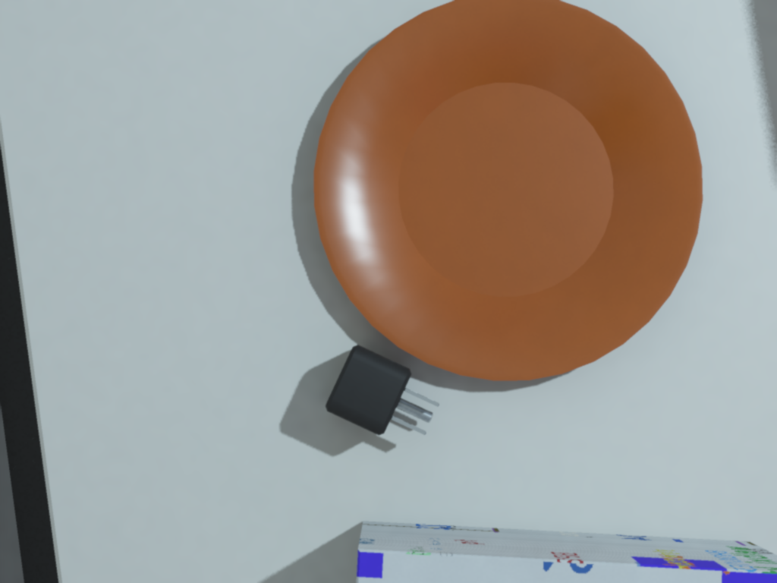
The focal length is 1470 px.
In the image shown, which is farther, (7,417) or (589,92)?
(7,417)

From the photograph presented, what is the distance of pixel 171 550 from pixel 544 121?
24.2cm

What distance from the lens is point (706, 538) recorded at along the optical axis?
2.056ft

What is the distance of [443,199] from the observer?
0.63 metres

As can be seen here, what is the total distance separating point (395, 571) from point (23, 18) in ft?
0.96

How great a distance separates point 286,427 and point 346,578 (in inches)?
2.72

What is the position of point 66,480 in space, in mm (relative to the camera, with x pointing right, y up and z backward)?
(-137, -81, -629)

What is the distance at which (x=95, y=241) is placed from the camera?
633mm

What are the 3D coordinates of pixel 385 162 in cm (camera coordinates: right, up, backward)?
(-0.1, 5.5, -62.7)

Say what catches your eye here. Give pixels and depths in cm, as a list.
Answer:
- plug (374, 392): 59.4 cm

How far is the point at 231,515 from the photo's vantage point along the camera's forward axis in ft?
2.06

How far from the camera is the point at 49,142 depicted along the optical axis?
63.5cm

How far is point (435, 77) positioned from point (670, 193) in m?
0.11

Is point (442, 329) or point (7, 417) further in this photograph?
point (7, 417)

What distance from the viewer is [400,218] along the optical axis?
629mm

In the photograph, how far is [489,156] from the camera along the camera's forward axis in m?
0.63

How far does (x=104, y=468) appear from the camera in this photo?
629mm
